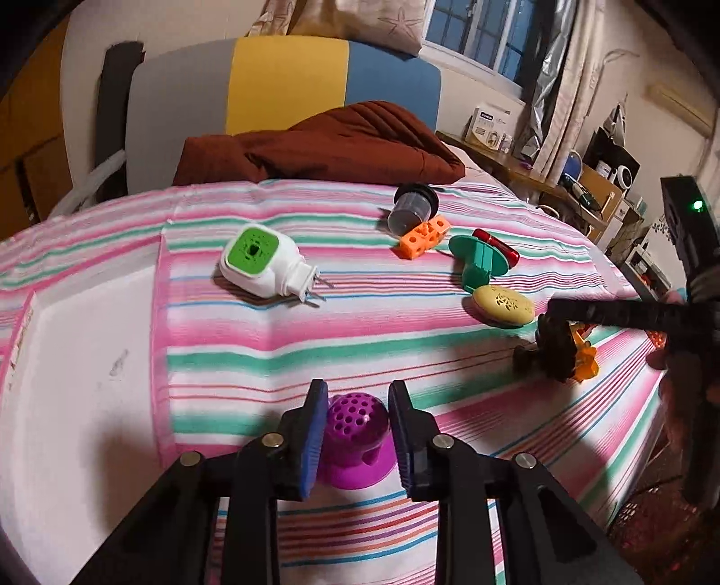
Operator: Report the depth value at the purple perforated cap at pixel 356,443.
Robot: Looks like 4.0 inches.
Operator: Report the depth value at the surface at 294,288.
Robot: Looks like 7.8 inches.
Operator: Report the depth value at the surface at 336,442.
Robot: Looks like 4.1 inches.
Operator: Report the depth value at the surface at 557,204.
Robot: Looks like 52.1 inches.
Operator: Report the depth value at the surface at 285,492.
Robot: Looks like 2.4 inches.
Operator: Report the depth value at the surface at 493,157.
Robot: Looks like 36.1 inches.
